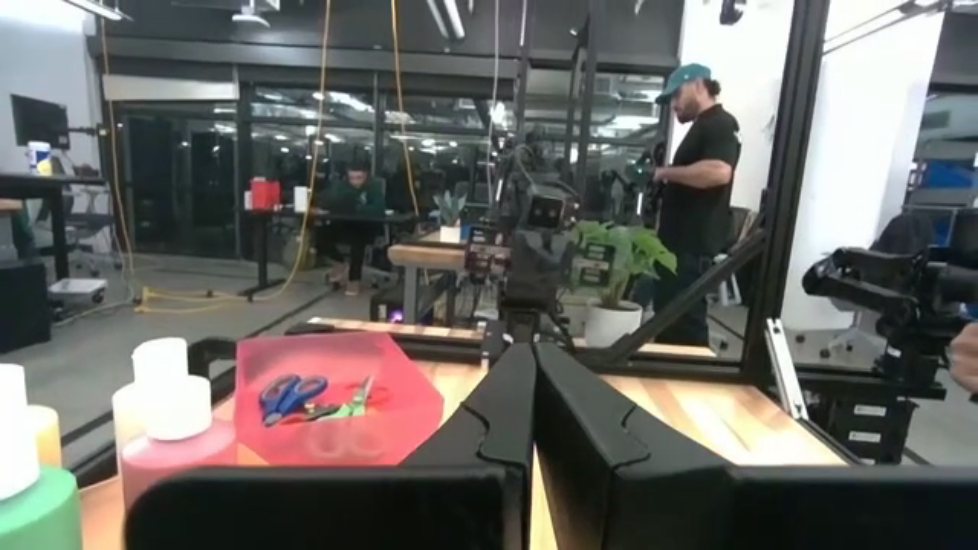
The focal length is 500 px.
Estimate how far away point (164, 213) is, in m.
4.493
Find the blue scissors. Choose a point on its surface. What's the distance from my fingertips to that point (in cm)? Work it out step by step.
Where the fingertips would meet: pixel (538, 366), depth ≈ 11.0 cm
Blue scissors: pixel (283, 397), depth ≈ 57.9 cm
Forward = object depth − fingertip depth = 57.9 − 11.0 = 46.9 cm
Right of the fingertips ≈ -25.5 cm
Down from the fingertips ≈ 11.9 cm
Distance = √(forward² + right² + down²) = √(46.9² + (-25.5)² + 11.9²) = 54.7 cm
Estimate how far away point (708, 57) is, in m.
3.679
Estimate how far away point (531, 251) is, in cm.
58.1
